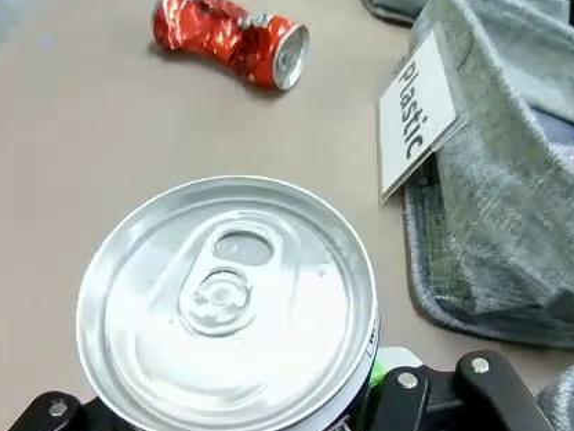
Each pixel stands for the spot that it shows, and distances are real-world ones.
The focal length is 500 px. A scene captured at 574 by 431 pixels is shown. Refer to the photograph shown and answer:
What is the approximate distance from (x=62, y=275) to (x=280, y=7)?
1.206 ft

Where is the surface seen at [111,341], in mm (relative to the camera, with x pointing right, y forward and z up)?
(-33, 89, -24)

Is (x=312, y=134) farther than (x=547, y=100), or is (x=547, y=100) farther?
(x=547, y=100)

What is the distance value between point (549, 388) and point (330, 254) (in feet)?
0.406

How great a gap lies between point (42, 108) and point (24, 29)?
13.5 centimetres

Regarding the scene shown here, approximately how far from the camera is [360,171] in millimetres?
335

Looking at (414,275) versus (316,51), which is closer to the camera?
(414,275)

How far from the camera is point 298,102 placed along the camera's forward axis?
375mm

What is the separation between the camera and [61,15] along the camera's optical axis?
421mm

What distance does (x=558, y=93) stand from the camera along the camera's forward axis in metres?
0.431

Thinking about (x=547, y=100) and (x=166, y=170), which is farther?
(x=547, y=100)

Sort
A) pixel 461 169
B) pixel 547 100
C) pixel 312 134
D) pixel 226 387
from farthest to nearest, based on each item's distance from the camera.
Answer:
pixel 547 100 → pixel 312 134 → pixel 461 169 → pixel 226 387

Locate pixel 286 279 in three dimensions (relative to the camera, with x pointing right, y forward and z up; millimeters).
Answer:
(0, 97, -13)

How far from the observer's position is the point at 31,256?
245mm

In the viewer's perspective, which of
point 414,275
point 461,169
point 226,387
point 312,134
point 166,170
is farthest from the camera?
point 312,134

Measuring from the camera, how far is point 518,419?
86mm

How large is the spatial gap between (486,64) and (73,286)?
0.812 feet

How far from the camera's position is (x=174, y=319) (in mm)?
92

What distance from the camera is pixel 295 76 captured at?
386 millimetres

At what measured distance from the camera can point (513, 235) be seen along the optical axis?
0.715 ft

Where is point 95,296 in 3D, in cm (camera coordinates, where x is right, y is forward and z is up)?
(-3.8, 9.5, -1.7)

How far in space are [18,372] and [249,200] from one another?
0.551 feet

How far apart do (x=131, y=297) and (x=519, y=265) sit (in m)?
0.189
